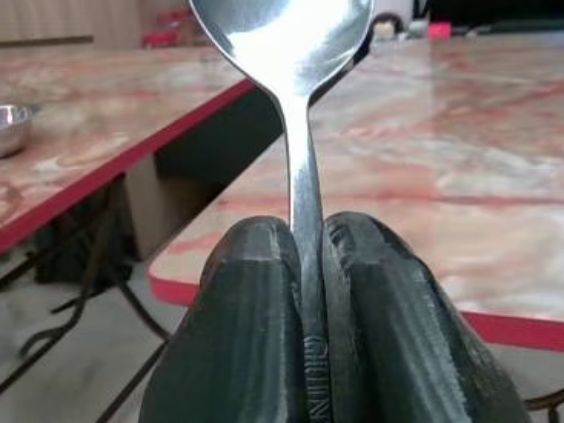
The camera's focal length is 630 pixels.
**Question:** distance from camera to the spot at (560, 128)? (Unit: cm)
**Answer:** 57.2 centimetres

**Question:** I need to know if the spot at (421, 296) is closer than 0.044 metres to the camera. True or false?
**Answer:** False

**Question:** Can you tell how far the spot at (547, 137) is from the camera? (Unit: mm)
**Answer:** 551 millimetres

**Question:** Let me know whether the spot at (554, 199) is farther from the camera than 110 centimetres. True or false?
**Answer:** False

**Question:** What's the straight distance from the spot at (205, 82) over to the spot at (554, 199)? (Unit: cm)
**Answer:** 61.1 centimetres

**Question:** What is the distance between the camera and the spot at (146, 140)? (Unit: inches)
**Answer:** 28.0 inches

